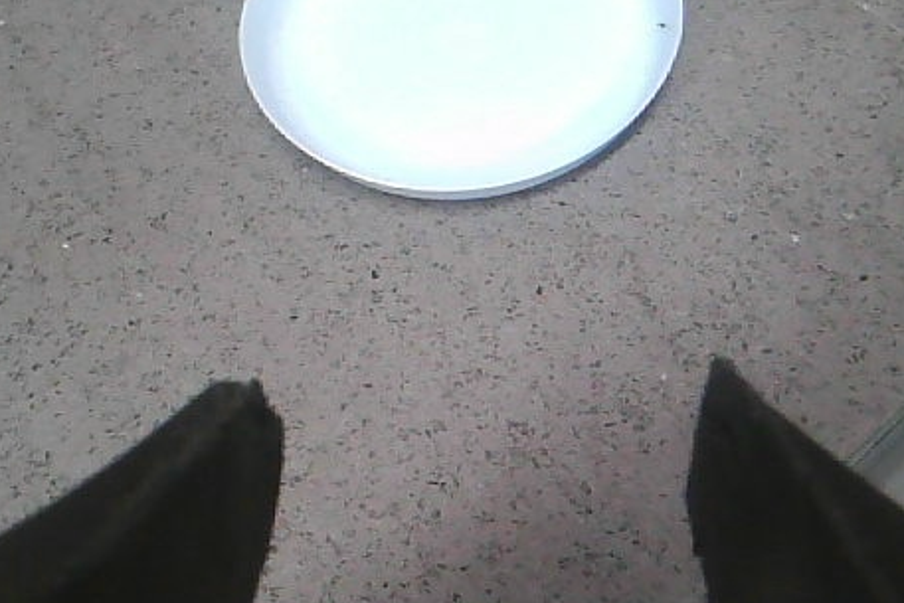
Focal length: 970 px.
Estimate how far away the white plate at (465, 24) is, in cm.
40.0
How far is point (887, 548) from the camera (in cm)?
8.1
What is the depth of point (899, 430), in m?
0.32
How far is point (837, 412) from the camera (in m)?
0.32
